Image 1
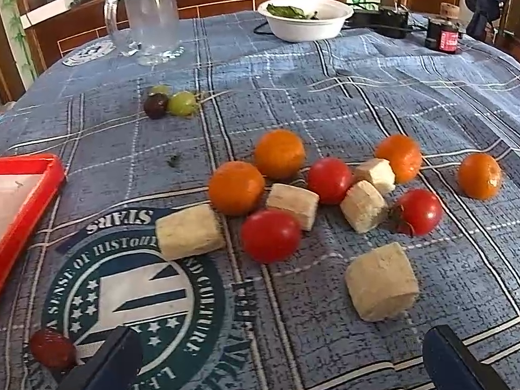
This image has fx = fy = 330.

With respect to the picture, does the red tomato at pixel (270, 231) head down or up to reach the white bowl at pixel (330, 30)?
Up.
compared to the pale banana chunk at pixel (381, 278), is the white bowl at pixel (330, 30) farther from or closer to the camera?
Farther.
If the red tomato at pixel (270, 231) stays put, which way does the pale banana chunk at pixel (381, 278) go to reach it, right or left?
Left.
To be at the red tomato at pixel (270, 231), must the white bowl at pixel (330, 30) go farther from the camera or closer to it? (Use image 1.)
Closer.
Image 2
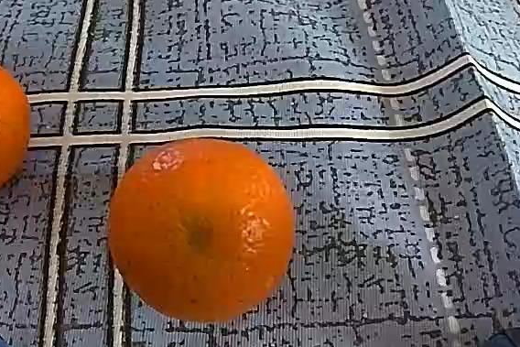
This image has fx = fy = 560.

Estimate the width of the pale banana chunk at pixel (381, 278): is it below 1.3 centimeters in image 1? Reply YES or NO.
NO.
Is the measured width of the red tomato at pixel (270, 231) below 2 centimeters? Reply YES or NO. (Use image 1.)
NO.
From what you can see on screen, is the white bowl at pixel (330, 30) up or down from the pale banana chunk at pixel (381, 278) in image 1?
Up.
